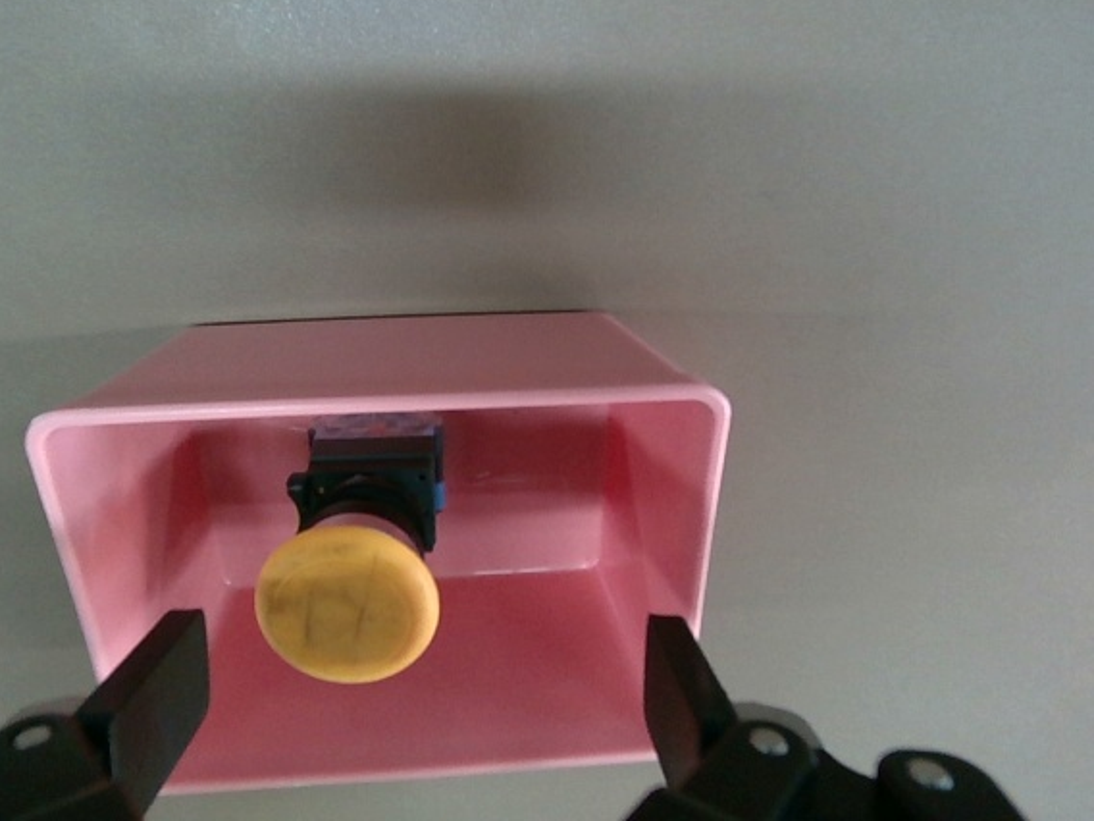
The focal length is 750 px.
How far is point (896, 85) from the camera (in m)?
0.20
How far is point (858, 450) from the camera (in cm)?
24.8
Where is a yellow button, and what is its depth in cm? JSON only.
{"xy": [347, 598], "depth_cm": 15.4}
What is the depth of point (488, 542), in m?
0.25
